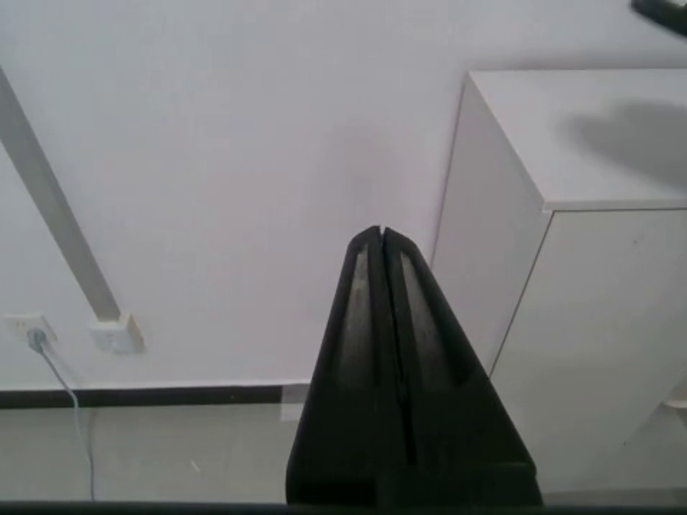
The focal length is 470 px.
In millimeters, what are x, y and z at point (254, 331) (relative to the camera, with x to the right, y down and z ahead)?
(-173, 143, 904)

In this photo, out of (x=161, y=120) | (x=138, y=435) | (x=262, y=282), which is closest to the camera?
(x=161, y=120)

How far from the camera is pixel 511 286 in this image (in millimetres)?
444

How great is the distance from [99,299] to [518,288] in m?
0.697

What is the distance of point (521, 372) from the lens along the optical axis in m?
0.513

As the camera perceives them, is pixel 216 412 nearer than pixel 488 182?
No

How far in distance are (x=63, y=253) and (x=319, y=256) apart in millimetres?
399

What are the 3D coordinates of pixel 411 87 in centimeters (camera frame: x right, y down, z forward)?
(8.5, -21.3, 59.0)

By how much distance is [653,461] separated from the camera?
864mm

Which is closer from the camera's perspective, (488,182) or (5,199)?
(488,182)

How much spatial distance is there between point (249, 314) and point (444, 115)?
0.494 m

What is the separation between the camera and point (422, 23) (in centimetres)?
54.0

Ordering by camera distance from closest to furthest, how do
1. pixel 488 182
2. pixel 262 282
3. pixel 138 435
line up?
pixel 488 182
pixel 262 282
pixel 138 435

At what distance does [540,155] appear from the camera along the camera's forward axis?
0.411 meters

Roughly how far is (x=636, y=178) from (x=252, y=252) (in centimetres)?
54.8

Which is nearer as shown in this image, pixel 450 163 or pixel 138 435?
pixel 450 163

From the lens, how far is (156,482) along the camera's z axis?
962mm

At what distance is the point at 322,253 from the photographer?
0.772 m

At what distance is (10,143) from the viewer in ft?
1.973

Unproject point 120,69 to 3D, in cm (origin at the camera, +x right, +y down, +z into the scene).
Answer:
(-26.5, -22.4, 55.8)

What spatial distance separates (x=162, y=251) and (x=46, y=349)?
39.4cm

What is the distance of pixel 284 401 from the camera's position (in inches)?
42.02

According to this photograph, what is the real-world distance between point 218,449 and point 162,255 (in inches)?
19.17
